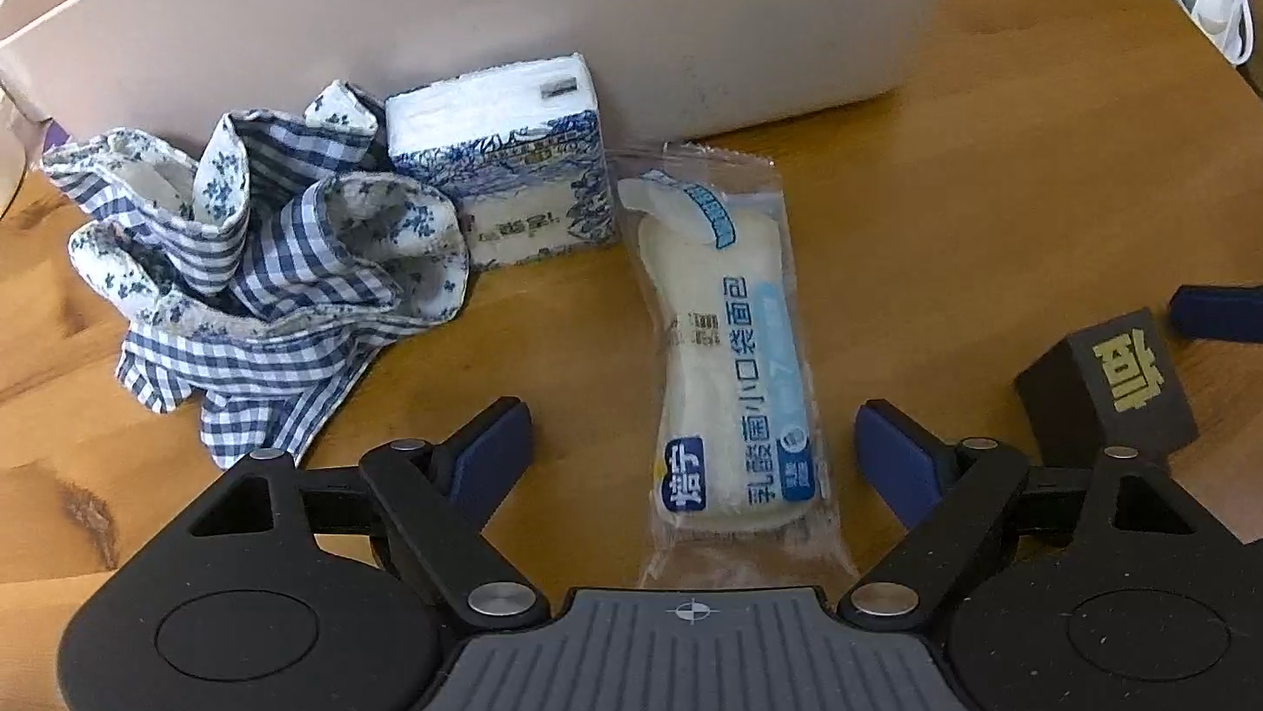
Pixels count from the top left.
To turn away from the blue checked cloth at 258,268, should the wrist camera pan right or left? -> Right.
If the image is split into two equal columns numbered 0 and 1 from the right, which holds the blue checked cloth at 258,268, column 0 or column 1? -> Column 1.
